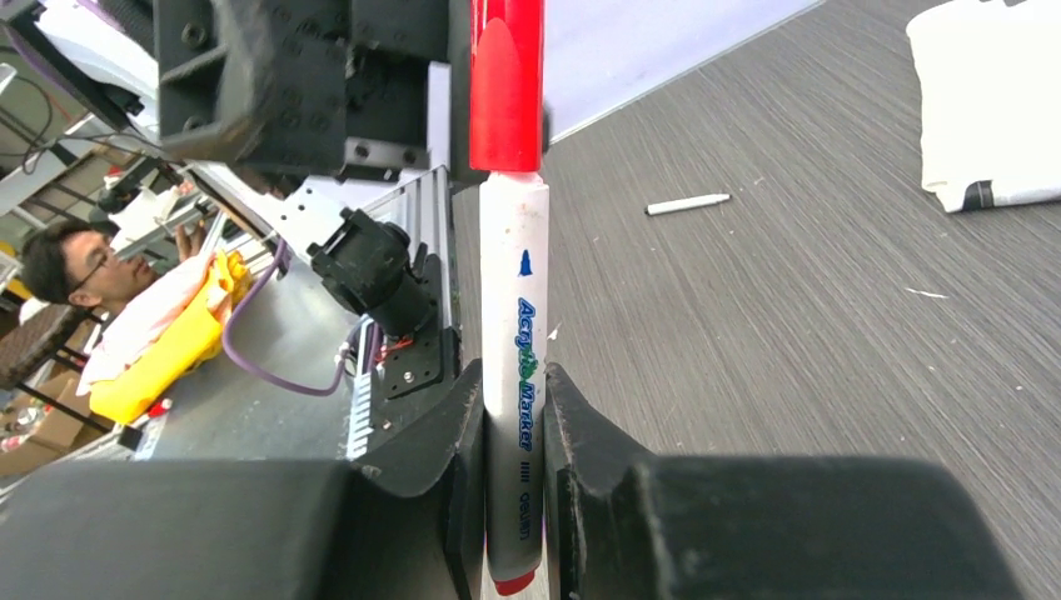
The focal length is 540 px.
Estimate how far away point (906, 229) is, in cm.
41.3
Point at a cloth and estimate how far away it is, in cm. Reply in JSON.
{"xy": [989, 100], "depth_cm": 42.3}
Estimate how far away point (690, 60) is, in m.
0.702
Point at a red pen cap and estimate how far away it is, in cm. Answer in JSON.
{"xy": [507, 88], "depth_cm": 8.7}
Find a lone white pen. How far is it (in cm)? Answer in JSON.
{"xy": [688, 203], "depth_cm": 53.5}
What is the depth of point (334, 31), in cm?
19.9
